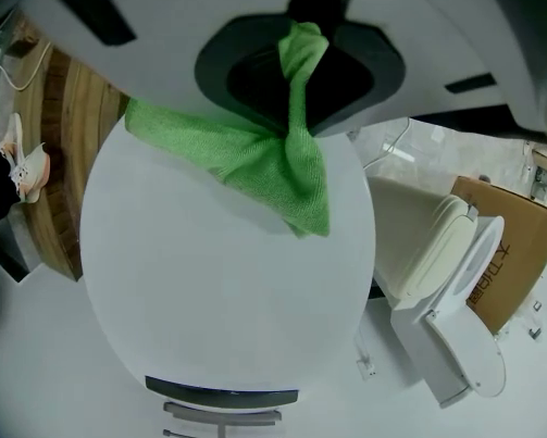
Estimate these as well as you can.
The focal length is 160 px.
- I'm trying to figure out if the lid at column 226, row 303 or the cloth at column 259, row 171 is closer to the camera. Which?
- Between the lid at column 226, row 303 and the cloth at column 259, row 171, the one that comes first in depth is the cloth.
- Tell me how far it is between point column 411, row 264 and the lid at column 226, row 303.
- From point column 411, row 264 to the lid at column 226, row 303 it is 36.5 cm.
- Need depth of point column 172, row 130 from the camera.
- The distance between the camera and point column 172, row 130 comes out to 9.8 cm.
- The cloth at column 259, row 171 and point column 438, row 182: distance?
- Between the cloth at column 259, row 171 and point column 438, row 182, the distance is 101.4 cm.
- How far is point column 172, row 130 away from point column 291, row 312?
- The straight-line distance between point column 172, row 130 and point column 291, row 312 is 20.4 cm.
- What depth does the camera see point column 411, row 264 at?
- Along the camera's viewing axis, point column 411, row 264 is 27.7 cm out.
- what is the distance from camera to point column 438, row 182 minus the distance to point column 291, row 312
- The additional distance from the camera to point column 438, row 182, beyond point column 291, row 312, is 43.0 cm.
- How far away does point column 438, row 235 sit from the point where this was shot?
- Point column 438, row 235 is at a depth of 23.7 cm.
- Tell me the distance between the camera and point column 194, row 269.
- From where the picture was taken, point column 194, row 269 is about 14.5 cm away.
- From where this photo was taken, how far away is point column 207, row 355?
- The distance between the camera and point column 207, row 355 comes out to 18.4 cm.
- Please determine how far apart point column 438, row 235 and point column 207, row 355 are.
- Point column 438, row 235 and point column 207, row 355 sit about 45.3 cm from each other.
